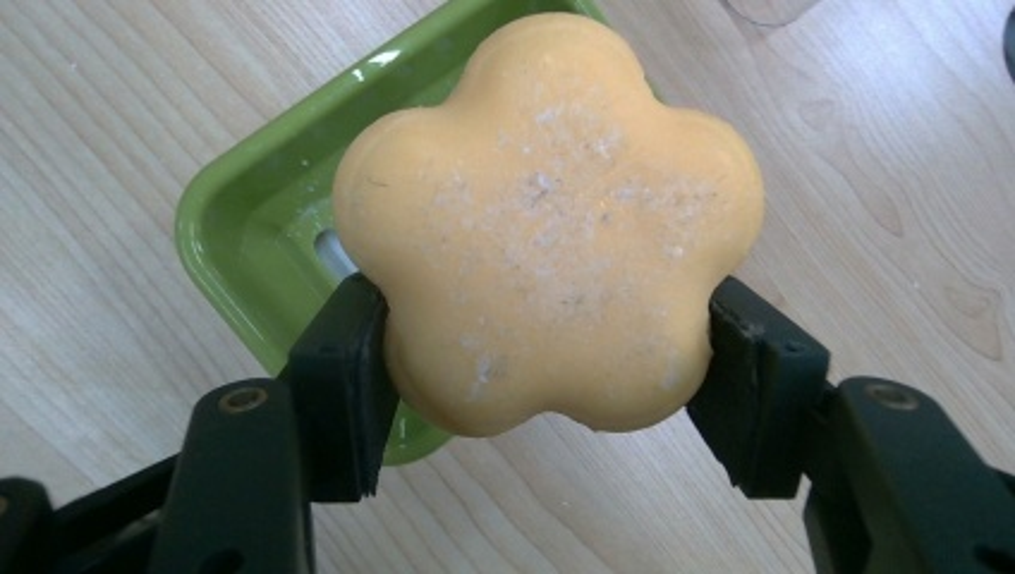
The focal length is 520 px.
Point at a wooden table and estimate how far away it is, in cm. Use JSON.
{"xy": [106, 132], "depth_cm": 15.5}
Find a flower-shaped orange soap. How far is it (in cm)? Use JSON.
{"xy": [551, 221], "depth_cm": 6.7}
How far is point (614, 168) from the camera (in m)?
0.066
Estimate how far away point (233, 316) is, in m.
0.125
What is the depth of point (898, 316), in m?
0.187
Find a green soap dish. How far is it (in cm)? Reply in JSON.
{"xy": [257, 228], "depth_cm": 14.3}
